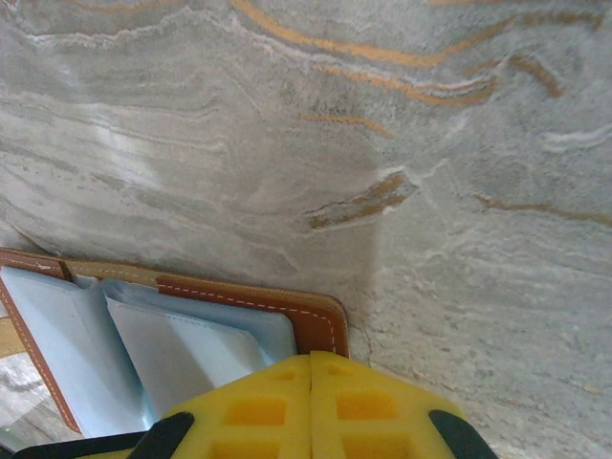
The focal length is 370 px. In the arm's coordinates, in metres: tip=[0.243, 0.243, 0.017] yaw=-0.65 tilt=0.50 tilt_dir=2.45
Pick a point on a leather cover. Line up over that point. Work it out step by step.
Leather cover: at (317, 316)
Spot straight below the gripper: (319, 359)
Gap right in the picture ≈ 0.000 m
Gap up in the picture ≈ 0.016 m
Picture right, in the arm's axes = (cos(yaw), sin(yaw)) = (cos(-0.65), sin(-0.65)) = (0.796, -0.605)
Picture up, in the arm's axes = (-sin(yaw), cos(yaw)) = (0.605, 0.796)
Move = gap right · picture right + gap up · picture up = 0.000 · (0.796, -0.605) + 0.016 · (0.605, 0.796) = (0.010, 0.013) m
Target = tip + move = (0.243, 0.243) + (0.010, 0.013) = (0.253, 0.256) m
Length of the move = √(0.010² + 0.013²) = 0.016 m
Lined up before the move (within 0.02 m)? 0.016 < 0.02, so yes
